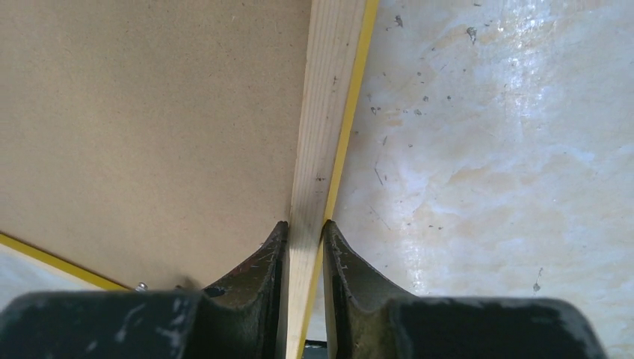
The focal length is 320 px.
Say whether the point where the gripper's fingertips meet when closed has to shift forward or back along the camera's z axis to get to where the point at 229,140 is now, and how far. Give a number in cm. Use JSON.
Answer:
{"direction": "forward", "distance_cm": 2.8}

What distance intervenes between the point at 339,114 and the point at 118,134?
0.485 ft

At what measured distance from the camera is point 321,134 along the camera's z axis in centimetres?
14.2

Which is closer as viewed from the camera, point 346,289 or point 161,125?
point 346,289

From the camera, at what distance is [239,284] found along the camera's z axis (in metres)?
0.077

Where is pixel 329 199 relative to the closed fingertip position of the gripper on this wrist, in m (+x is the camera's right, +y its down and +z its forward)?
(0.010, -0.012, 0.009)

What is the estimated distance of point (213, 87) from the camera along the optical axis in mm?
163

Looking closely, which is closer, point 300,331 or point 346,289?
point 346,289

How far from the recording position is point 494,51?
132 millimetres

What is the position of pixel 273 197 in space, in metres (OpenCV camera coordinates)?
(-0.026, 0.009, 0.187)

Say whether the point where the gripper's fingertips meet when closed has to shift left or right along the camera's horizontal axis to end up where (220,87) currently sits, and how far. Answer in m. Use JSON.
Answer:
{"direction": "left", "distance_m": 0.045}

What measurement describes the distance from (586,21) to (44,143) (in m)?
0.313

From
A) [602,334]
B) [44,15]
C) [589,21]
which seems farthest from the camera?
[602,334]

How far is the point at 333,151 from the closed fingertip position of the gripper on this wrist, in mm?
36

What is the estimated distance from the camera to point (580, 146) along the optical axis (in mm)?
146

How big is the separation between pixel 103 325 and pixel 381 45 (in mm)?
142

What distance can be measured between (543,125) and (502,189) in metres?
0.038

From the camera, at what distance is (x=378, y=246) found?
0.706 ft

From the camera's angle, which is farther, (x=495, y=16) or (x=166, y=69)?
(x=166, y=69)

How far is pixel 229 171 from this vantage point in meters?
0.190

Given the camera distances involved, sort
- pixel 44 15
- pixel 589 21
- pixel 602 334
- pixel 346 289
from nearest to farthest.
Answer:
1. pixel 346 289
2. pixel 589 21
3. pixel 44 15
4. pixel 602 334

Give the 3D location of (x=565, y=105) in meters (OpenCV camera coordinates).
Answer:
(0.107, -0.033, 0.137)

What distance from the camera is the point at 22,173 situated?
25.3 centimetres

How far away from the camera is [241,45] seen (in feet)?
0.479

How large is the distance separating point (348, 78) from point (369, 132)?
0.152ft

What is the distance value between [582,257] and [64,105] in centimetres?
32.1

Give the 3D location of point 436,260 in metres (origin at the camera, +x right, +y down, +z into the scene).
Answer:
(0.078, 0.051, 0.210)
